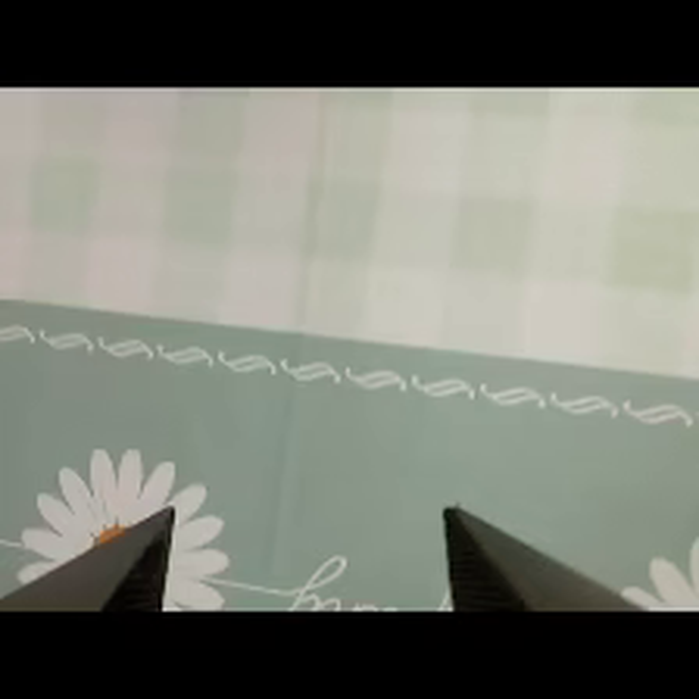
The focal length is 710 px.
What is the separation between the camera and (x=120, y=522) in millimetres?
405

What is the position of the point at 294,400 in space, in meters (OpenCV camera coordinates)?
(-0.005, 0.007, 0.391)

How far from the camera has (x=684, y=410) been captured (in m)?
0.359

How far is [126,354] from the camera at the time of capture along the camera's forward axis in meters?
0.412

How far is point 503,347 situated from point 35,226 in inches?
10.91

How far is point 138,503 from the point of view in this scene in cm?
40.4

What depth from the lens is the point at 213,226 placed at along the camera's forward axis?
0.404 metres

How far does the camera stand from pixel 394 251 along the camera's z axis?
0.386 meters

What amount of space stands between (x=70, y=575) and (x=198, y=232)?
0.289m

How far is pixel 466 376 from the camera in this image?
1.237 feet

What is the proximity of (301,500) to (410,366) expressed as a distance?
0.094 metres

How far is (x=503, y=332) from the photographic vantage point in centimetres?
37.5

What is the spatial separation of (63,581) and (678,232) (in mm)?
342

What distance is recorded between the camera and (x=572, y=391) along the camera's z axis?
367mm

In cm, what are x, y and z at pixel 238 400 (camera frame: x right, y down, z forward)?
(-3.6, 0.7, 39.8)

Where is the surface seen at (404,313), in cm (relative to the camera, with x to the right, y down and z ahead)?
(5.4, -4.0, 38.5)

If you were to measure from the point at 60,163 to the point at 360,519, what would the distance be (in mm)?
268

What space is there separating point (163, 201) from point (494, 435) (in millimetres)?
226
